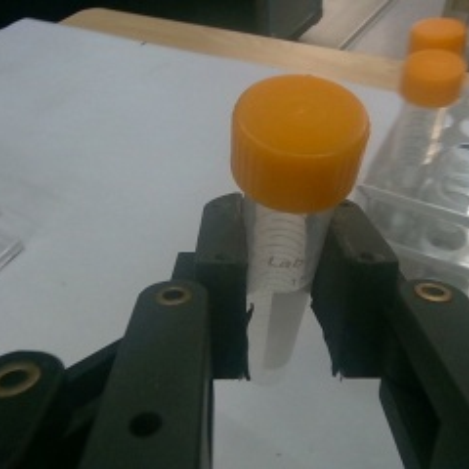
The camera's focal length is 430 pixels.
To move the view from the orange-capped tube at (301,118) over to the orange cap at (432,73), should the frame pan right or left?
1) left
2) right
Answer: 2
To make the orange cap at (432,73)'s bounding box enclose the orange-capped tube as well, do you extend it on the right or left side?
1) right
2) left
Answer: 2
